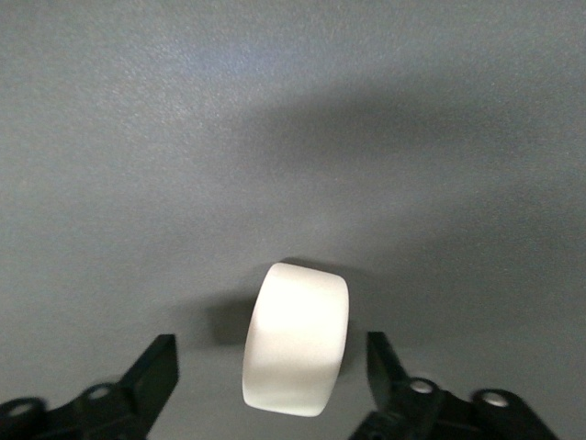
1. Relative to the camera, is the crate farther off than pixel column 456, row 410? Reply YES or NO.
No crate in view
